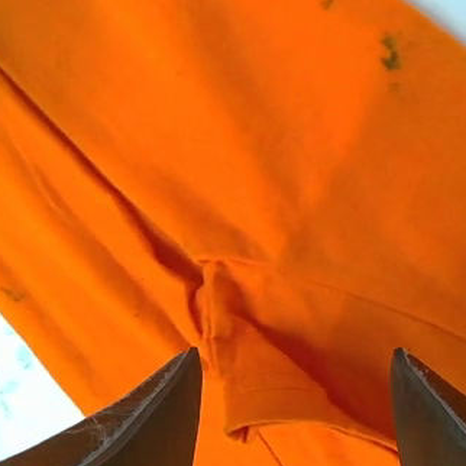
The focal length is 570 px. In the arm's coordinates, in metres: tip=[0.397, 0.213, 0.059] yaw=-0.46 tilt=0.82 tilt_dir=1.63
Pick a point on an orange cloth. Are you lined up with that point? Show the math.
Orange cloth: at (212, 145)
Going straight down, the gripper lands at: (347, 337)
Offset right in the picture ≈ -0.052 m
Offset up in the picture ≈ 0.062 m
Picture right, in the arm's axes = (cos(yaw), sin(yaw)) = (cos(-0.46), sin(-0.46)) = (0.896, -0.444)
Picture up, in the arm's axes = (-sin(yaw), cos(yaw)) = (0.444, 0.896)
Move = offset right × picture right + offset up × picture up = -0.052 × (0.896, -0.444) + 0.062 × (0.444, 0.896) = (-0.019, 0.079) m
New position = tip + move = (0.397, 0.213) + (-0.019, 0.079) = (0.378, 0.292) m
Length of the move = √((-0.019)² + 0.079²) = 0.081 m
Lined up (within 0.02 m)? 0.081 ≥ 0.02, so no
